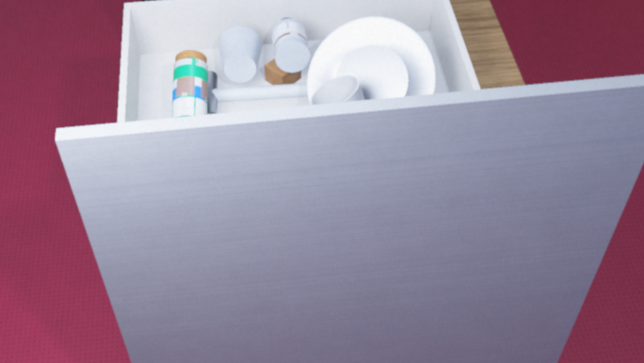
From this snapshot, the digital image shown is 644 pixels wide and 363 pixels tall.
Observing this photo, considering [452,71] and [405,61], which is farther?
[452,71]

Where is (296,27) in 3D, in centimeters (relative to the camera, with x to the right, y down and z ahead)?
(-4.7, -28.1, 154.8)

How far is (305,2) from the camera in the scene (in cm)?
160.5

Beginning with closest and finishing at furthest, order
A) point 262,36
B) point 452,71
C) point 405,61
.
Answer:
point 405,61
point 452,71
point 262,36

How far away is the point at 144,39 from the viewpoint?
1623 mm

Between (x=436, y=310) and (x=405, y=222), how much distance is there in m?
0.256

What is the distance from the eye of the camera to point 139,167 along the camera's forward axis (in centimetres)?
105.7

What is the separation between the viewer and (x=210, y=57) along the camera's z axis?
1.645m

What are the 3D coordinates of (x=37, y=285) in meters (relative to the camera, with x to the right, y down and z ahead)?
(-0.728, 0.265, 2.128)

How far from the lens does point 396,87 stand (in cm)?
145.1

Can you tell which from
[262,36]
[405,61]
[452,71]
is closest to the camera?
[405,61]

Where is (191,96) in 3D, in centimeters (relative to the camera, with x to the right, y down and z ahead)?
(-22.3, -14.5, 143.8)

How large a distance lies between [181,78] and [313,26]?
327mm

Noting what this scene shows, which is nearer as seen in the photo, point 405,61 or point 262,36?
point 405,61

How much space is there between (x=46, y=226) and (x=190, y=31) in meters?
0.897

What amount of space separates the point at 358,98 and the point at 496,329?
1.552 feet

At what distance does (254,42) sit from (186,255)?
51.4cm

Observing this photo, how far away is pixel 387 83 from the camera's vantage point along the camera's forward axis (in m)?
1.456

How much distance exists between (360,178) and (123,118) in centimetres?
45.6

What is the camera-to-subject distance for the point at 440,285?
135.0 cm

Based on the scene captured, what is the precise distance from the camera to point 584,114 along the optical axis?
3.578 feet

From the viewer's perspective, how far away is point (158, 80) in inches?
63.03
